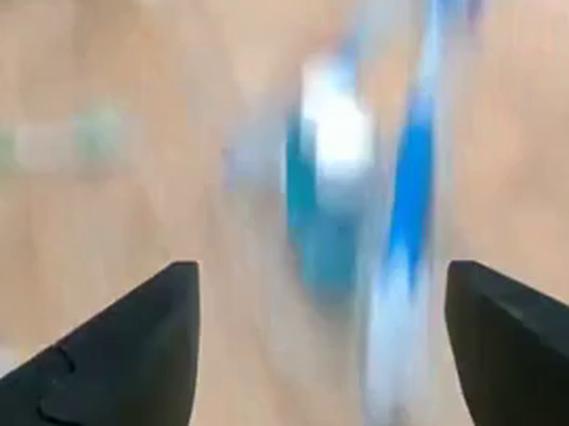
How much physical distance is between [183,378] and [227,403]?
210 mm

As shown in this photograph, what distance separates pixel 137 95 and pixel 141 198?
95mm

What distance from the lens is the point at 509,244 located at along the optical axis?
34.3 cm

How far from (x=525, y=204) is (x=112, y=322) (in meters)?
0.317

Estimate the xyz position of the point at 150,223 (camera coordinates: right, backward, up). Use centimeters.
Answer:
(-7.3, -36.4, -0.5)

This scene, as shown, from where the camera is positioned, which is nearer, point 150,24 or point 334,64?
point 334,64

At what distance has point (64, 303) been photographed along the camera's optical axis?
33.1 centimetres

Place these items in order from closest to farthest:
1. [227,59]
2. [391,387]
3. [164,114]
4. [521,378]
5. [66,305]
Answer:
[521,378] < [391,387] < [66,305] < [164,114] < [227,59]

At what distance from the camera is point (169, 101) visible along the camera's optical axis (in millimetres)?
435

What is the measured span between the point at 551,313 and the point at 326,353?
22.8cm

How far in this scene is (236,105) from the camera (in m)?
0.429

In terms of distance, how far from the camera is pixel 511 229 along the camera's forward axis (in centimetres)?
35.1

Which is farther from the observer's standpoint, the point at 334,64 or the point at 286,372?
the point at 334,64

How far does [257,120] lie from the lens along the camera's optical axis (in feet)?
1.371

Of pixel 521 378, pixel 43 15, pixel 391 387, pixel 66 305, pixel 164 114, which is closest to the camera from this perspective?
pixel 521 378

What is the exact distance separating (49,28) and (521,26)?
1.140 ft

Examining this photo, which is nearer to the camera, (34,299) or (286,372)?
(286,372)

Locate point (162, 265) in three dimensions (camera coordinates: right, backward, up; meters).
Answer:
(-0.062, -0.345, -0.026)

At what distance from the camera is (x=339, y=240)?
30.9 centimetres

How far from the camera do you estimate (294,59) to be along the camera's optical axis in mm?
459

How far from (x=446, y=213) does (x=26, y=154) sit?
25.0cm

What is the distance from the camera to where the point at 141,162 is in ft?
1.305

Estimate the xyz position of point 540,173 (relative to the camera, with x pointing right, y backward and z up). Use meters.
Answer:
(0.140, -0.376, 0.022)
